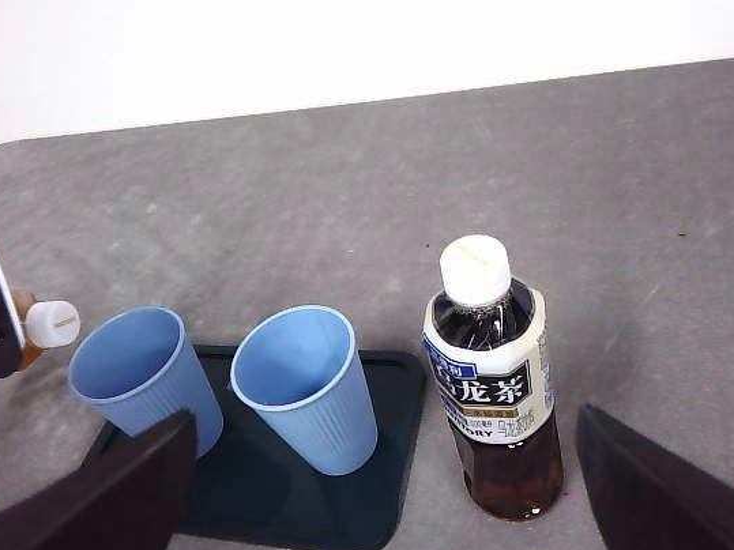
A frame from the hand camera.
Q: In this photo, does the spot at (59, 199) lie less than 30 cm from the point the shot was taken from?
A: No
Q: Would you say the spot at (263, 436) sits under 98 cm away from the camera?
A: Yes
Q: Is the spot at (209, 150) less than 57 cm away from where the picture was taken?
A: No
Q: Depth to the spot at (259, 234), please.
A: About 67.1 cm.
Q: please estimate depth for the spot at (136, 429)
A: Around 43.6 cm.
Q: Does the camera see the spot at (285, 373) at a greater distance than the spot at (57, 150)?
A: No
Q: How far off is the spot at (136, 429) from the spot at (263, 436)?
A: roughly 9.4 cm
